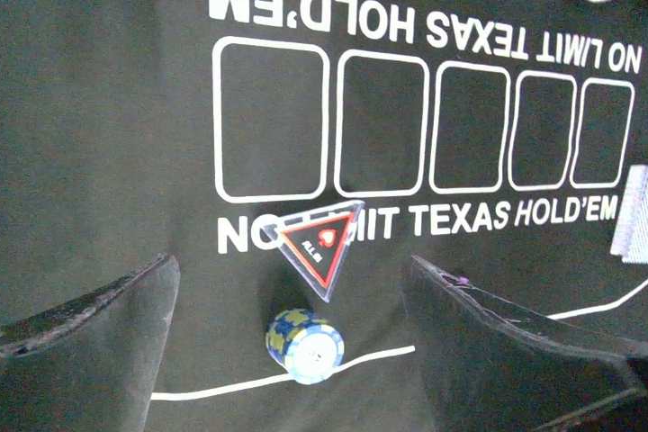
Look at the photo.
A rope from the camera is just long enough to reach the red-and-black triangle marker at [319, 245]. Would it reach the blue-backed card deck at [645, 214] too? No
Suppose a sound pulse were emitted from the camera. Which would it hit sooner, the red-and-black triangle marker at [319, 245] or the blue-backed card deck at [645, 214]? The red-and-black triangle marker
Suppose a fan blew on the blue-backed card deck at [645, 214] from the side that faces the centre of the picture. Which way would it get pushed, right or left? Right
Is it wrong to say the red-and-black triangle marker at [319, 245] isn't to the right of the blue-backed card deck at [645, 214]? No
